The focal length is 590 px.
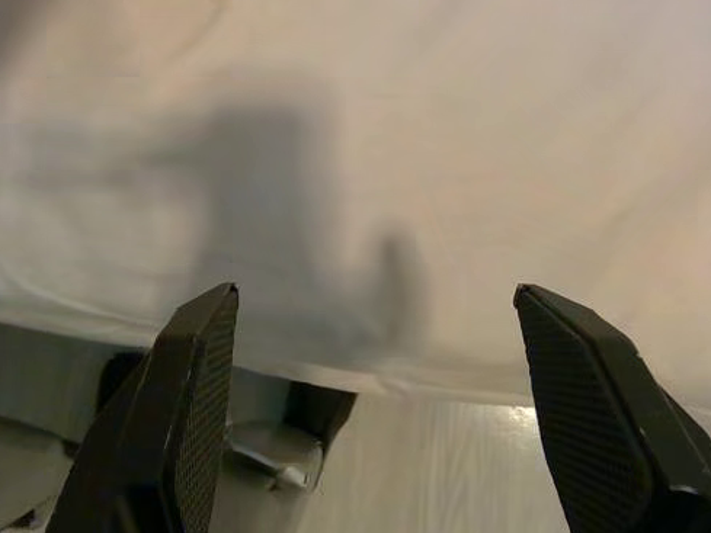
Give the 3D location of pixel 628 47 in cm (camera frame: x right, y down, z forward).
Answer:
(8.7, -7.0, 18.7)

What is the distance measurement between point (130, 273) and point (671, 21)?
0.198 m

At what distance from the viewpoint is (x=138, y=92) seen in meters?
0.199

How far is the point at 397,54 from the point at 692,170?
0.103 m

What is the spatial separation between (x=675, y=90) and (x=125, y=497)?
19.5 cm

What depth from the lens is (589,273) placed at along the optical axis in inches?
7.82

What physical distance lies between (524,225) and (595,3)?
0.074 m

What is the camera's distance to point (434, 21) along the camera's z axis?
19.2 centimetres

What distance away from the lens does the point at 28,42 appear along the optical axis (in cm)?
20.1

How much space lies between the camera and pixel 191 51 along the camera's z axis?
0.200 meters

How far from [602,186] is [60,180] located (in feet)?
0.609

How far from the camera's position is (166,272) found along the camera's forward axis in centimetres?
20.9

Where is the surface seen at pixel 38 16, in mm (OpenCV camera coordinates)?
(-114, -90, 202)

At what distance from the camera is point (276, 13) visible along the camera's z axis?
0.197 meters

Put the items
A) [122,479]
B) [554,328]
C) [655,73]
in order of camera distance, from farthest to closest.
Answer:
[655,73], [554,328], [122,479]

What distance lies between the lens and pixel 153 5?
20.3cm

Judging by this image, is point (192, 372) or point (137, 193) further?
point (137, 193)

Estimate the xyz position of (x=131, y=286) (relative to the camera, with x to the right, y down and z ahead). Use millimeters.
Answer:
(-81, 7, 211)

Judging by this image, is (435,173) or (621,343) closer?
(621,343)

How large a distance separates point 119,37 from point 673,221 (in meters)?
0.200

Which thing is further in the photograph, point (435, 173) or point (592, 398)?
point (435, 173)

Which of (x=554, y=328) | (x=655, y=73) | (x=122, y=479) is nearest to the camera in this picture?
(x=122, y=479)

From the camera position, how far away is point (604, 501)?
8.1cm
